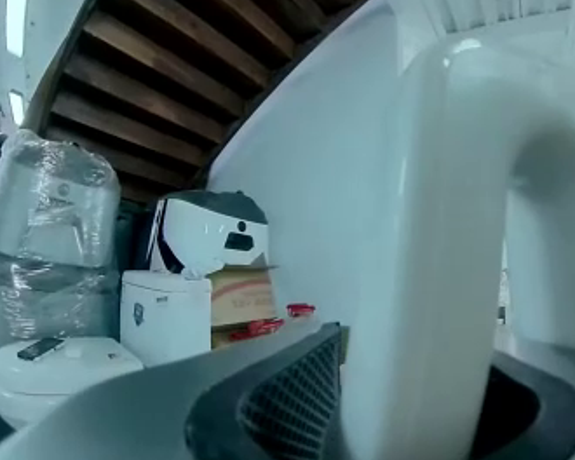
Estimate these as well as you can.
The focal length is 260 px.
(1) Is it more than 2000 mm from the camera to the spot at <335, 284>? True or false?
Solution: False.
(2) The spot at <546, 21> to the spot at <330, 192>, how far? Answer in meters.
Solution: 2.084 m.
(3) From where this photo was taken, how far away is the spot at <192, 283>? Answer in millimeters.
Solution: 942 mm.
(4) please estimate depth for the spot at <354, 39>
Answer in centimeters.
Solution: 147.6 cm.
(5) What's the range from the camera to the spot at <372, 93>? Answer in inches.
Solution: 51.2 in.
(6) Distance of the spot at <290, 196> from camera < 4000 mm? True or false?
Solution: True.
